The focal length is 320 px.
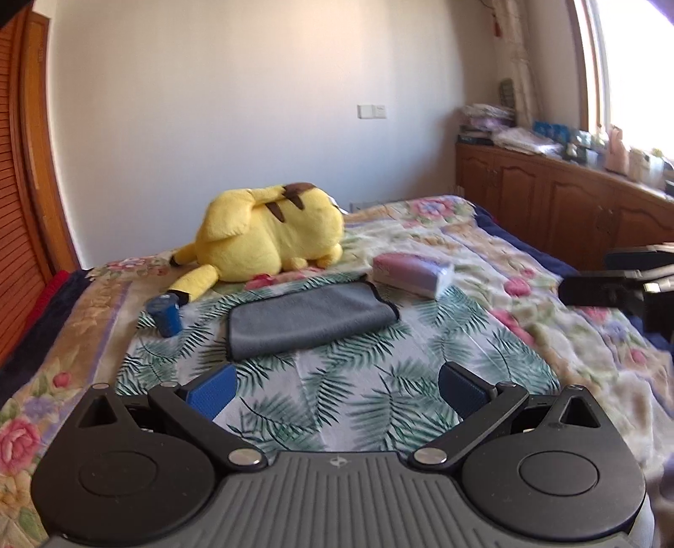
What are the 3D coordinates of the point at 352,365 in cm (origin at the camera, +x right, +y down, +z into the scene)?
(1.7, 10.8, 46.1)

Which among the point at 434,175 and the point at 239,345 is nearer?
the point at 239,345

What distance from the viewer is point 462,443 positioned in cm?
6.4

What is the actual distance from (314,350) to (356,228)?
62.6 cm

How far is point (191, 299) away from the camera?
0.651 meters

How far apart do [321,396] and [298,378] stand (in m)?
0.049

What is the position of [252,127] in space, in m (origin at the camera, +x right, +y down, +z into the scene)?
(-0.485, -0.902, 1.496)

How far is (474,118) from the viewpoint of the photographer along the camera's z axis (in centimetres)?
160.5

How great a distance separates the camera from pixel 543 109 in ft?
4.480

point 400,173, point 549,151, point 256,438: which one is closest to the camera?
point 256,438

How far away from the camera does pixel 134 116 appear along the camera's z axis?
4.065ft

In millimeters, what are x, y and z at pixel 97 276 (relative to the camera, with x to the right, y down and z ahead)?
(-771, -50, 768)

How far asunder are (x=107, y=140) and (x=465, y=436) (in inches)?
78.75

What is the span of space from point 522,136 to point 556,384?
1575mm

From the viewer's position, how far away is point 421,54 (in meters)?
1.488

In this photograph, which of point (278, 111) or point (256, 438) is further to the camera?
point (278, 111)

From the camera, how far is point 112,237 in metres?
1.515

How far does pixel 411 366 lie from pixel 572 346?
333mm

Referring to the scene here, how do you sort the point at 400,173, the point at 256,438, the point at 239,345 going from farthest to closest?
the point at 400,173 > the point at 239,345 > the point at 256,438

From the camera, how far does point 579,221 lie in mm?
1075

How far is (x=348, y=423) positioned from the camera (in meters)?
0.365

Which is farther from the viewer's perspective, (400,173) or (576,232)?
(400,173)

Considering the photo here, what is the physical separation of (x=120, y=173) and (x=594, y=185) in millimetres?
2376
